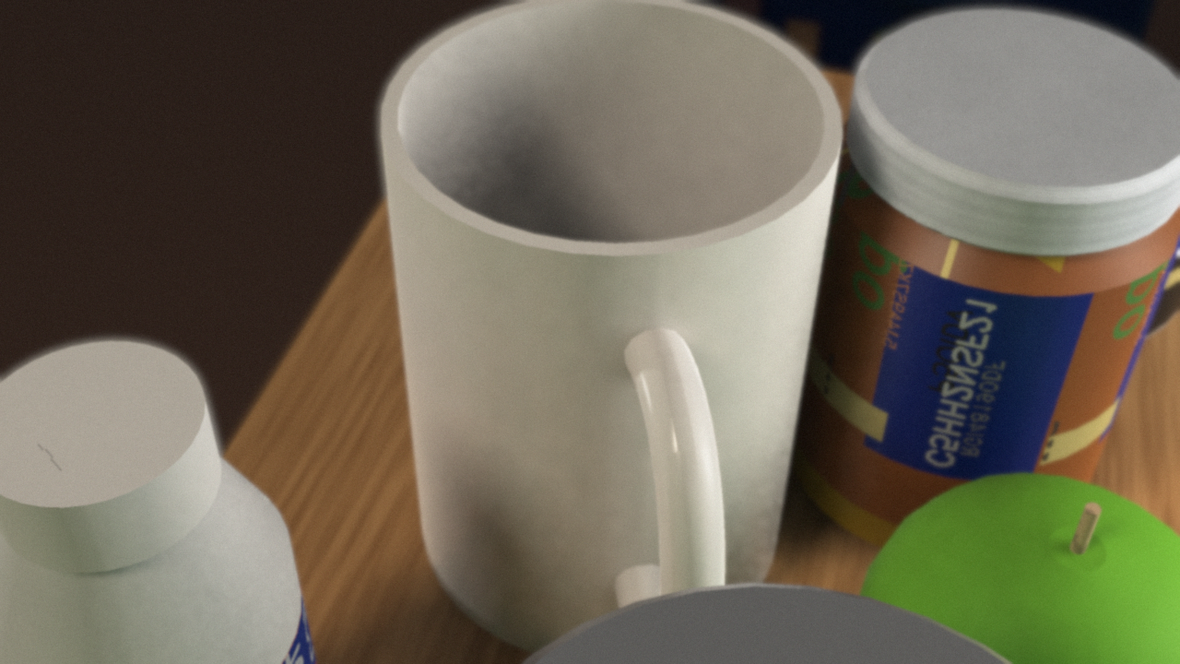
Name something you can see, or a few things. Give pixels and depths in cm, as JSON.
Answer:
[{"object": "jar", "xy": [985, 260], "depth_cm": 24.7}]

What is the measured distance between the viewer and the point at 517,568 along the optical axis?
0.27 metres

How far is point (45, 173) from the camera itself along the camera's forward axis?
92.61 inches

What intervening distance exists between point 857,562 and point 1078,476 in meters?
0.05

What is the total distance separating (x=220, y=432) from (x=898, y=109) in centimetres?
177.7

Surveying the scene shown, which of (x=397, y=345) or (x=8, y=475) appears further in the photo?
(x=397, y=345)

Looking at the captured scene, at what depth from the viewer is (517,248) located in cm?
21.5

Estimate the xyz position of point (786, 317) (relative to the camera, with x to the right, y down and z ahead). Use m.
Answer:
(0.033, -0.002, 0.239)

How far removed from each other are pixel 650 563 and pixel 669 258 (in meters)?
0.07

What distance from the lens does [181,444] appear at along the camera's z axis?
7.14 inches

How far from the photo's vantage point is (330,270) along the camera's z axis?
2180 millimetres

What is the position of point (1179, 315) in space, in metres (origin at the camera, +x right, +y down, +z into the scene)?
(0.152, -0.004, 0.364)

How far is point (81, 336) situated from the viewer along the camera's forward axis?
2.06m

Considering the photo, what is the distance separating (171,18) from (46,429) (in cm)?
271.2

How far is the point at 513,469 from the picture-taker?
25.0 centimetres

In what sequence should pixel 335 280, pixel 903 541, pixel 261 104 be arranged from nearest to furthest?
pixel 903 541 < pixel 335 280 < pixel 261 104

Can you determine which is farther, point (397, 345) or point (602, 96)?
point (397, 345)

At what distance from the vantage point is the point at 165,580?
0.615 feet
